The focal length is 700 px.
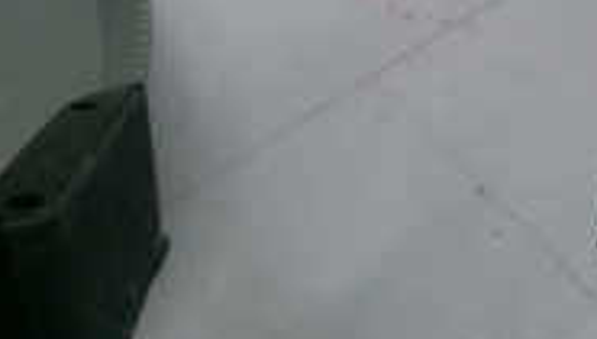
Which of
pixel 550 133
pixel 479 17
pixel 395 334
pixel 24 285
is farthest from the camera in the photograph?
pixel 479 17

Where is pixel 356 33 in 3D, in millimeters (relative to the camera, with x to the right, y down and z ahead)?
(16, -37, 195)

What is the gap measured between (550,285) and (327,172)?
0.192ft

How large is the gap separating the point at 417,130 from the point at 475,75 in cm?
2.4

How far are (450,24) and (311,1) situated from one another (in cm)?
4.0

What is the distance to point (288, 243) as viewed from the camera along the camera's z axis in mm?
163

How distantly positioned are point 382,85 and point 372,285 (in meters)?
0.06

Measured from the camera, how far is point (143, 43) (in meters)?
0.16

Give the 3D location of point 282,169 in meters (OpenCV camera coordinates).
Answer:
(-0.004, 0.000, 0.173)

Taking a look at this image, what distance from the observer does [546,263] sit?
0.512ft

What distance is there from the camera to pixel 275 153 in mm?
176

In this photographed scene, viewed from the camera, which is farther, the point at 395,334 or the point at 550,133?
the point at 550,133

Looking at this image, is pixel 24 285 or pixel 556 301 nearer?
pixel 24 285

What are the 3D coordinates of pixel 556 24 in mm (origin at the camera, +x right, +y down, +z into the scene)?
(72, -41, 193)

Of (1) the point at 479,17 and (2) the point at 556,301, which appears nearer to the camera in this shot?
(2) the point at 556,301

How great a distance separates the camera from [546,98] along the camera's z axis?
18.0cm

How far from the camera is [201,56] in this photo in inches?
7.60

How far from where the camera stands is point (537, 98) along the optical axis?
18.0 centimetres

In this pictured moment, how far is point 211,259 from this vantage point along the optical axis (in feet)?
0.53

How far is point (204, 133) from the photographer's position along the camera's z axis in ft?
0.59

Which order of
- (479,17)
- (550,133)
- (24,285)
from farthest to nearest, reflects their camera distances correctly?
(479,17) → (550,133) → (24,285)

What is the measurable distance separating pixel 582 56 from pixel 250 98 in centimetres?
9.0

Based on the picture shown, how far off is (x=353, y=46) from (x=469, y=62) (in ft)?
0.10
